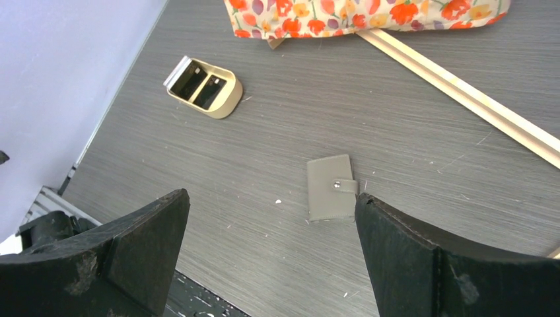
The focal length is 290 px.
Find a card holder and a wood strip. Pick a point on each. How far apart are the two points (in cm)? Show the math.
Card holder: at (331, 183), depth ≈ 46.7 cm
Wood strip: at (490, 110), depth ≈ 39.5 cm
Gap in the image plane ≈ 23.5 cm
Depth gap = 46.7 − 39.5 = 7.2 cm
Distance = √(gap in the image plane² + depth gap²) = √(23.5² + 7.2²) = 24.6 cm
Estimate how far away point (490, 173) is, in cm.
40.3
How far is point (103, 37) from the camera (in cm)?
80.6
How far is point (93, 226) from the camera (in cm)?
66.0
